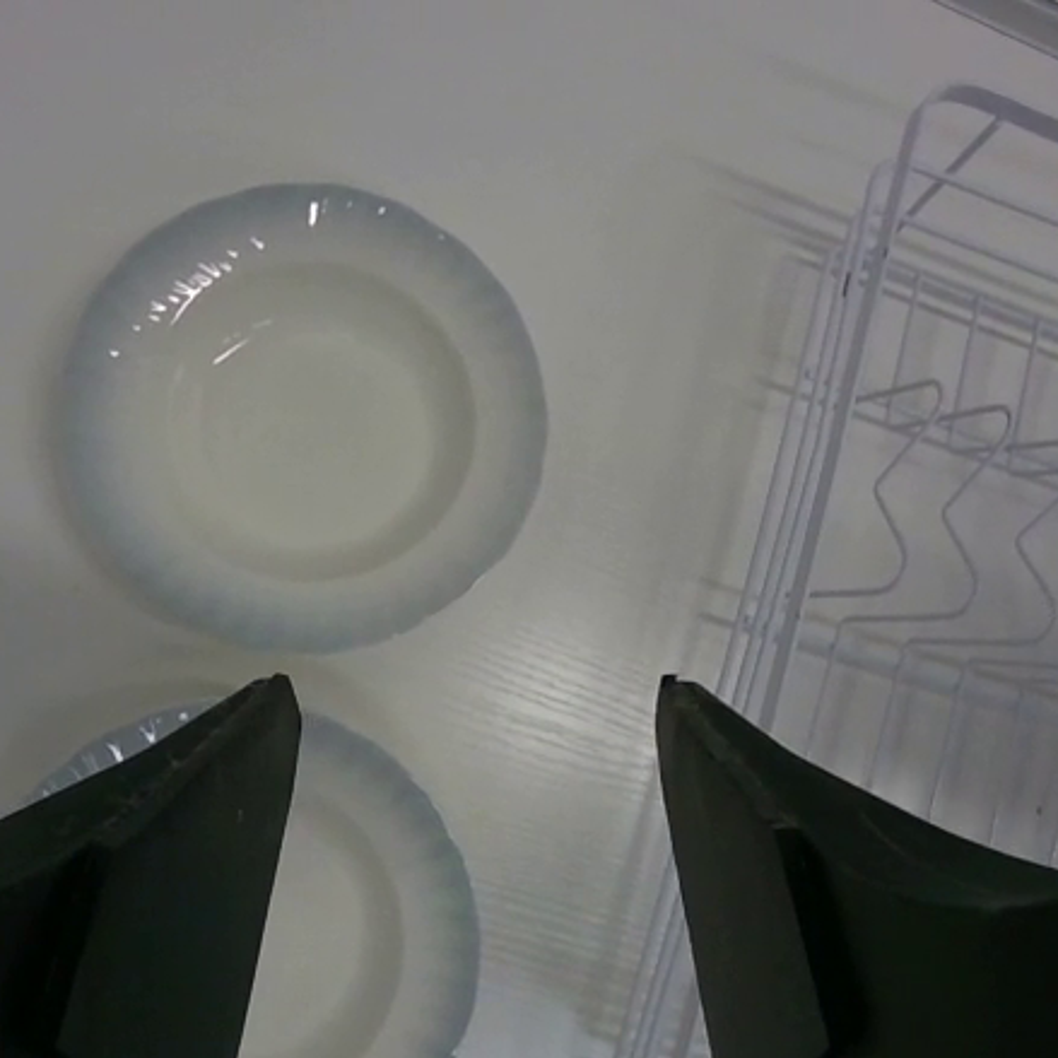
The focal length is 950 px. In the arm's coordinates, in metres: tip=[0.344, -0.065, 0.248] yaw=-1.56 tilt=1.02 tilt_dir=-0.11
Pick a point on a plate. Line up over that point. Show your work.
Plate: at (304, 420)
Spot straight below the gripper: (386, 707)
Offset right in the image ~ -0.034 m
Offset up in the image ~ 0.116 m
Image right, in the arm's axes = (cos(yaw), sin(yaw)) = (cos(-1.56), sin(-1.56)) = (0.011, -1.000)
Image up, in the arm's axes = (-sin(yaw), cos(yaw)) = (1.000, 0.011)
Move = offset right * image right + offset up * image up = -0.034 * (0.011, -1.000) + 0.116 * (1.000, 0.011) = (0.116, 0.035) m
New position = tip + move = (0.344, -0.065) + (0.116, 0.035) = (0.460, -0.030) m
Length of the move = sqrt(0.116**2 + 0.035**2) = 0.121 m
Lined up before moving (within 0.02 m)? 0.121 >= 0.02, so no
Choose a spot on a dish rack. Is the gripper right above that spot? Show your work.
Dish rack: at (1006, 620)
Spot straight below the gripper: (386, 707)
Offset right in the image ~ 0.283 m
Offset up in the image ~ 0.036 m
Image right, in the arm's axes = (cos(yaw), sin(yaw)) = (cos(-1.56), sin(-1.56)) = (0.011, -1.000)
Image up, in the arm's axes = (-sin(yaw), cos(yaw)) = (1.000, 0.011)
Move = offset right * image right + offset up * image up = 0.283 * (0.011, -1.000) + 0.036 * (1.000, 0.011) = (0.039, -0.283) m
New position = tip + move = (0.344, -0.065) + (0.039, -0.283) = (0.383, -0.348) m
Length of the move = sqrt(0.039**2 + (-0.283)**2) = 0.286 m
Lined up (within 0.02 m)? 0.286 >= 0.02, so no
